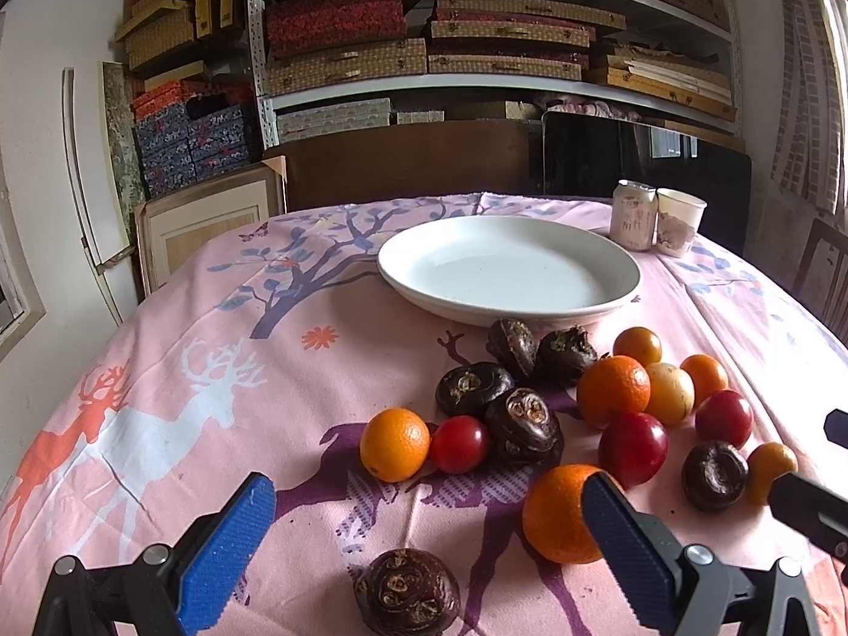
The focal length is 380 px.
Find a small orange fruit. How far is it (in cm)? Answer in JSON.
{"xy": [393, 448], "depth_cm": 17.6}
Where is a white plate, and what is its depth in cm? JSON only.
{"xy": [468, 269], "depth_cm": 37.7}
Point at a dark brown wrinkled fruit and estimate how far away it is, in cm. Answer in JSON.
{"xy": [407, 596], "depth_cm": 12.3}
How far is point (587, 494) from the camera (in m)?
0.11
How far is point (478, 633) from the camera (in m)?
0.12
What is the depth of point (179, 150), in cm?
102.7
